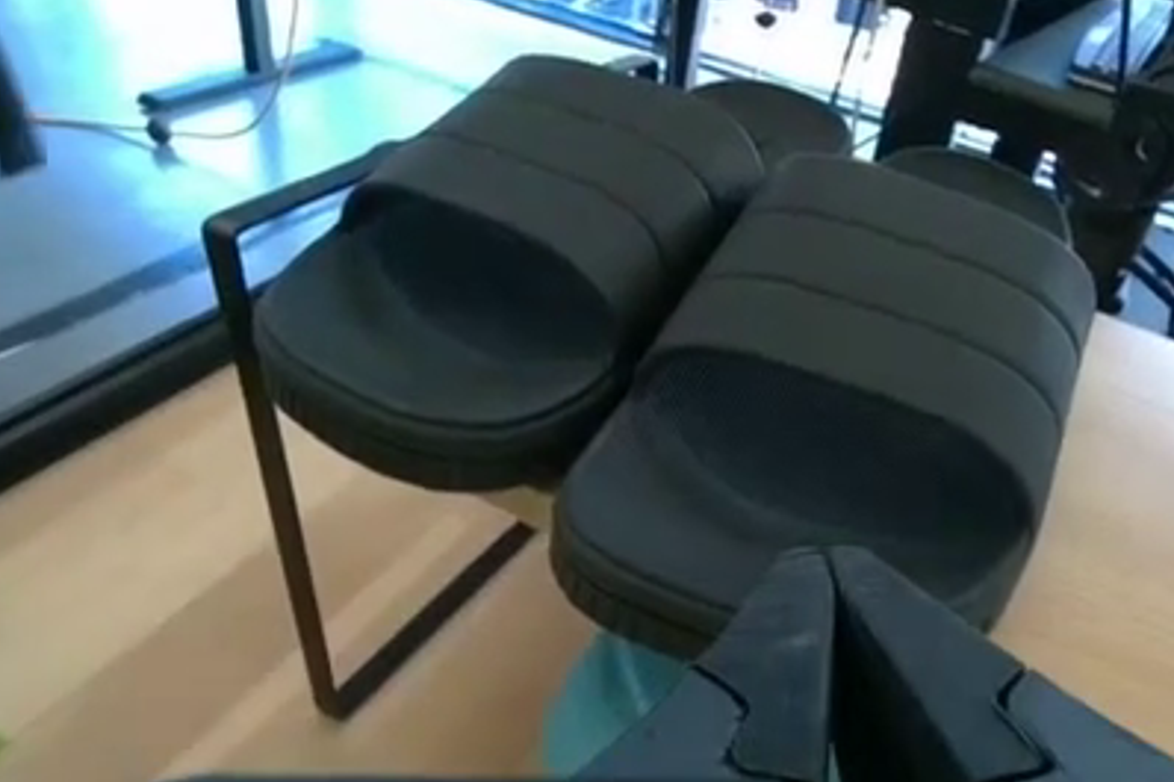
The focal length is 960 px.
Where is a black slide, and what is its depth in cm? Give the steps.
Position in the image: (842, 414)
Edge pixels: (641, 366), (1045, 497)
Size in the image = sqrt((1045 - 641)^2 + (497 - 366)^2) = 425 px
Real size: about 9.0 cm
Distance from the camera = focal length * real size / size in the image = 960 * 9.0 / 425 = 20.3 cm
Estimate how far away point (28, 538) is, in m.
0.352
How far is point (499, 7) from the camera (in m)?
3.262
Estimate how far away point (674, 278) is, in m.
0.227
